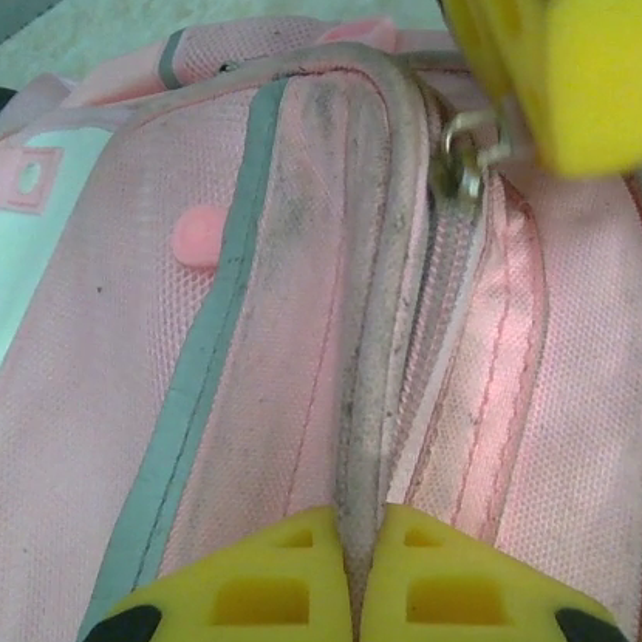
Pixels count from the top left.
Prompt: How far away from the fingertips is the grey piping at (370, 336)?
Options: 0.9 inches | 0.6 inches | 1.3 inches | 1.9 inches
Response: 1.3 inches

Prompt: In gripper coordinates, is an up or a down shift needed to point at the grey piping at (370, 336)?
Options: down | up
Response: up

